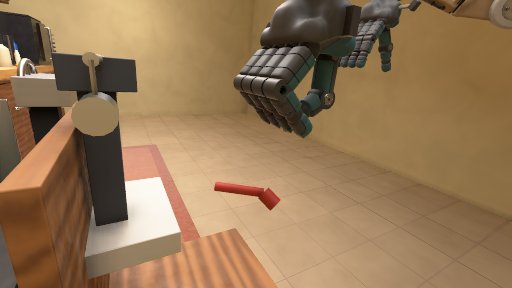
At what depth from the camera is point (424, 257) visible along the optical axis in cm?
149.4

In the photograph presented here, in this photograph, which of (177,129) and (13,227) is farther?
(177,129)

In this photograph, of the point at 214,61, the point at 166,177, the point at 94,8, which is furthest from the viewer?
the point at 214,61

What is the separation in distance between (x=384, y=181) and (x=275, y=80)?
2.75 m

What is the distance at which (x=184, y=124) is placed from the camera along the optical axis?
438.5 centimetres

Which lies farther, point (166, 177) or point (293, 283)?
point (166, 177)

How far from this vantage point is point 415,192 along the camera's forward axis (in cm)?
238.2

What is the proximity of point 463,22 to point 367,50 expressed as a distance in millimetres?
2376

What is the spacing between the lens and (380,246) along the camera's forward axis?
1.56m

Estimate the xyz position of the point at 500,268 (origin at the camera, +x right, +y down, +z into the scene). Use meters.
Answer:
(1.516, 0.772, 1.453)

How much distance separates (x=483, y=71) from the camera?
2.08 metres

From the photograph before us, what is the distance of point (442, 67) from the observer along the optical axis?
2.34m

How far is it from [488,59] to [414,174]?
4.142 ft

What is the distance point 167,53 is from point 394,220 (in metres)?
4.75

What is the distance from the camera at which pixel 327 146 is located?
12.214 feet

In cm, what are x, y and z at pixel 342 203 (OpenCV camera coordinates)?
(76.1, 52.3, 206.0)

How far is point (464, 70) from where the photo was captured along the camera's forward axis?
2.19 meters

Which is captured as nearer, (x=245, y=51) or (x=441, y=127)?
(x=441, y=127)

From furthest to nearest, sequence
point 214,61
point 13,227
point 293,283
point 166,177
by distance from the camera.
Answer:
point 214,61, point 166,177, point 293,283, point 13,227

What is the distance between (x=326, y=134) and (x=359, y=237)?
2296mm

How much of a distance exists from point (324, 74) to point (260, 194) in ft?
0.69

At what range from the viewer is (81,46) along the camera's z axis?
13.298 ft

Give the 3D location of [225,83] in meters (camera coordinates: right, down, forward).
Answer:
(-0.719, -1.426, 5.522)
